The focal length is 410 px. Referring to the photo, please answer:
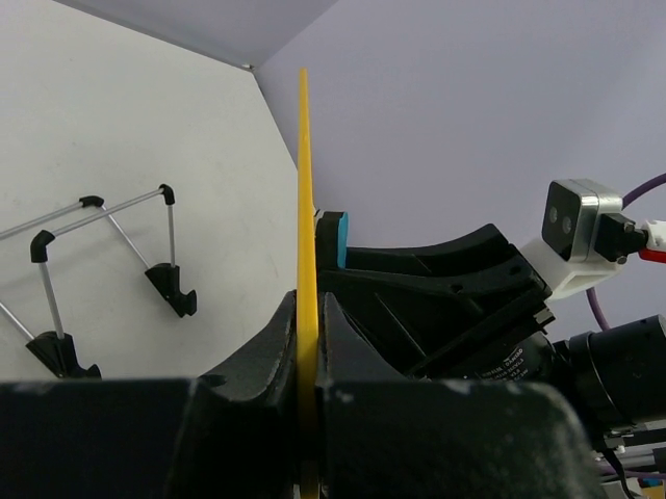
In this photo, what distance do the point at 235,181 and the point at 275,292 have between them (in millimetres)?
204

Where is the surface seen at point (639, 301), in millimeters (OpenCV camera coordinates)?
(528, 82, 691)

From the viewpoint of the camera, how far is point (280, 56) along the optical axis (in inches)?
36.88

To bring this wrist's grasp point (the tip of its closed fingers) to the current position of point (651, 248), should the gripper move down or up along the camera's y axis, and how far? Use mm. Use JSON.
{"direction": "up", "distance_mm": 20}

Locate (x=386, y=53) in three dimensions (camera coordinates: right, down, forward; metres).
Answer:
(0.113, -0.408, 0.828)

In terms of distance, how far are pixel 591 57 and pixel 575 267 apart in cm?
62.9

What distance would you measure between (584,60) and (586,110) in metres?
0.082

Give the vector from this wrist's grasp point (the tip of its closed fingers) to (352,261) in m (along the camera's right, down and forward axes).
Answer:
(0.019, -0.012, 0.120)

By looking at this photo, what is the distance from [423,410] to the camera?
3.3cm

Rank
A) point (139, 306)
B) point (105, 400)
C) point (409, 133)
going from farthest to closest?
point (409, 133), point (139, 306), point (105, 400)

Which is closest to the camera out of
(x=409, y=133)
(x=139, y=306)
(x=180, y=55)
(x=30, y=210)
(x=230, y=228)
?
(x=30, y=210)

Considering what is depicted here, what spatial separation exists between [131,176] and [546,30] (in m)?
0.713

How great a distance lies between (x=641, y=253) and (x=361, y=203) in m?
0.702

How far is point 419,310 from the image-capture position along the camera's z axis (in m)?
0.238

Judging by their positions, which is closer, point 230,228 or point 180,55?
point 230,228

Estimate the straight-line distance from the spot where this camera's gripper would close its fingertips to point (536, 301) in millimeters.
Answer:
134

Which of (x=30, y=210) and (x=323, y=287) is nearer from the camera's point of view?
(x=323, y=287)

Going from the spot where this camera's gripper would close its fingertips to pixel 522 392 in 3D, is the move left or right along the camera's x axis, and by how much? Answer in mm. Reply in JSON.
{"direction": "right", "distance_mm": 21}

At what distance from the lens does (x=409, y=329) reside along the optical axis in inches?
9.58

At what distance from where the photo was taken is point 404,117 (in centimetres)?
83.2

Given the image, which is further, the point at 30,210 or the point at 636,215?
the point at 636,215

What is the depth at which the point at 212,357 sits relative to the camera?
513 millimetres

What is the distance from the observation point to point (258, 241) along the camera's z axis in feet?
2.249

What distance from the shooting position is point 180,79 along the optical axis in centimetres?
69.1

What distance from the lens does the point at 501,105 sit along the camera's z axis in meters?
0.748

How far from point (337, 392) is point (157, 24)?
2.830 ft

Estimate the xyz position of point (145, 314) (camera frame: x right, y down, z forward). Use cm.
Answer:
(-21.0, 6.8, 45.9)
